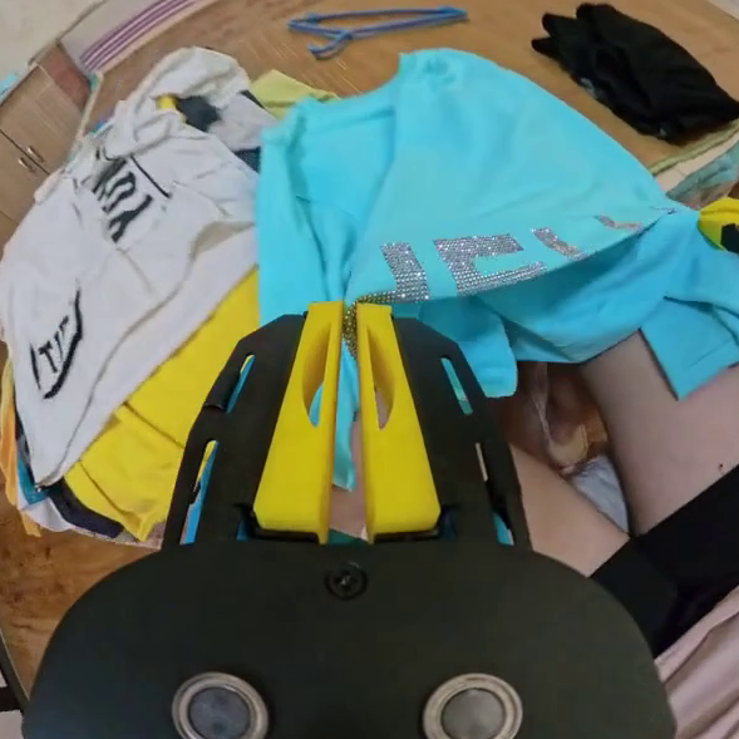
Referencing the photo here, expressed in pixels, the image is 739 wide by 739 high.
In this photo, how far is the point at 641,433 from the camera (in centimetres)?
29.4

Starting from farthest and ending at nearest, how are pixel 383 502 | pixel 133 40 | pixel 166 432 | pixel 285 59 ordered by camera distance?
pixel 133 40
pixel 285 59
pixel 166 432
pixel 383 502

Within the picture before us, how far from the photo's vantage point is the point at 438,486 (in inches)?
2.85

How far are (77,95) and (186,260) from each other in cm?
189.5

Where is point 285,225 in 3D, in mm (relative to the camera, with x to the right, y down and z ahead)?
(-102, -172, 393)

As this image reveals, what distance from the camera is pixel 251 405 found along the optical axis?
0.084m

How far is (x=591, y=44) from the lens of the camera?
0.360m

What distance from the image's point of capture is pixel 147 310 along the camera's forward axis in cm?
39.9

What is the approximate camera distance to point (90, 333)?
0.407 m

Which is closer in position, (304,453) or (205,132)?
(304,453)

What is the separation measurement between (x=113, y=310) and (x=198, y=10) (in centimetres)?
205.0

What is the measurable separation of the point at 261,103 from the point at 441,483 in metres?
0.686

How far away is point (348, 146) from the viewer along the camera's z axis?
1.467 feet

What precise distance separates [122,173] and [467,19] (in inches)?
33.88

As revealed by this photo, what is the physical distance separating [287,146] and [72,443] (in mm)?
544

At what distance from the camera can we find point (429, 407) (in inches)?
3.43

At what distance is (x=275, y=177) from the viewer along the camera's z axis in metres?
0.387

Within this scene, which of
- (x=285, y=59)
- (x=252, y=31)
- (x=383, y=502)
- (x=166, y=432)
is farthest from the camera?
(x=252, y=31)

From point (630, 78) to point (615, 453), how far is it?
0.557m

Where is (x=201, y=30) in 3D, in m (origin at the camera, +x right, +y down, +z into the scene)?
(-0.750, -1.450, 0.964)

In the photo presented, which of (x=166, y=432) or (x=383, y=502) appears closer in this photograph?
(x=383, y=502)

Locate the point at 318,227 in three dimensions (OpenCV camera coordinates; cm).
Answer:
(-6.5, -17.7, 41.5)

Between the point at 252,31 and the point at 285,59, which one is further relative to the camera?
the point at 252,31
